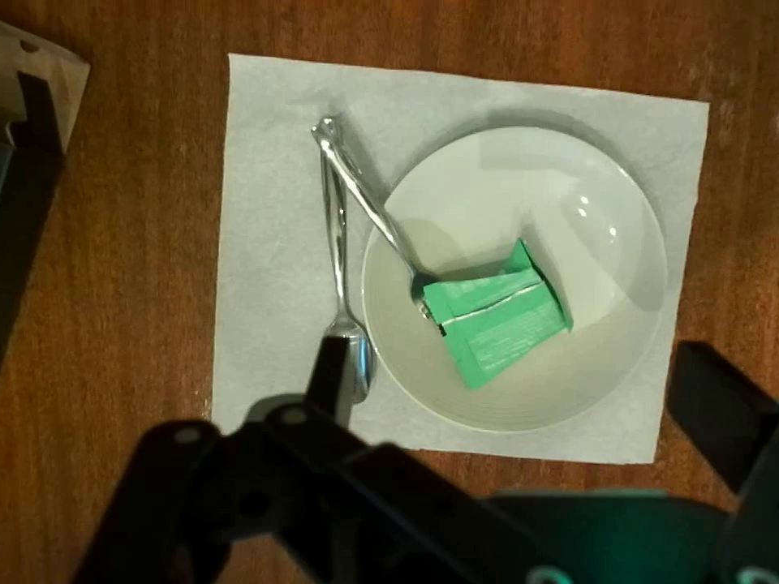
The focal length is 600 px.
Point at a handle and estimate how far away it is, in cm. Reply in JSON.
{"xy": [324, 130], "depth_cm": 42.9}
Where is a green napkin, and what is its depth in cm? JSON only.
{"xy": [498, 313], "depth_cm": 43.2}
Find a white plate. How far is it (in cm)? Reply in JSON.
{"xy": [516, 183], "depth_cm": 43.2}
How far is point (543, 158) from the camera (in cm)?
42.1
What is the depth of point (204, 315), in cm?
45.1
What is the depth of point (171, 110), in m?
0.427
